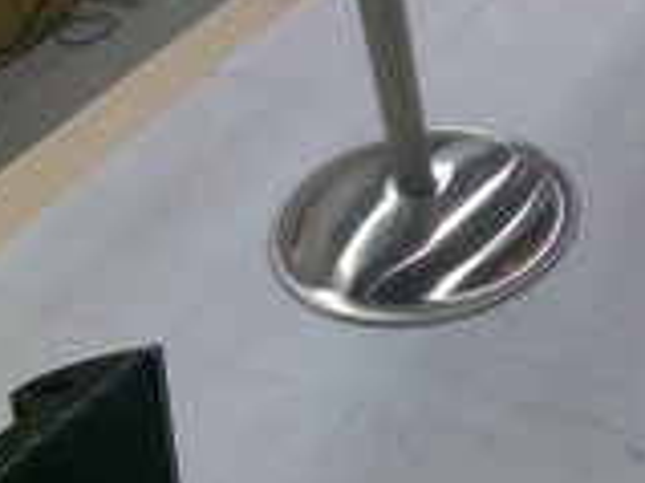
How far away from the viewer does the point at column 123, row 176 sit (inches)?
20.5 in, roughly.

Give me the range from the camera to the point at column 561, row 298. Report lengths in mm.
It's about 369 mm away.

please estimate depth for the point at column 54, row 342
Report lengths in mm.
Depth: 425 mm.

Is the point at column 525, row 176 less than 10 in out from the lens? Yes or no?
No

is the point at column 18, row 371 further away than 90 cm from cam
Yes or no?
No

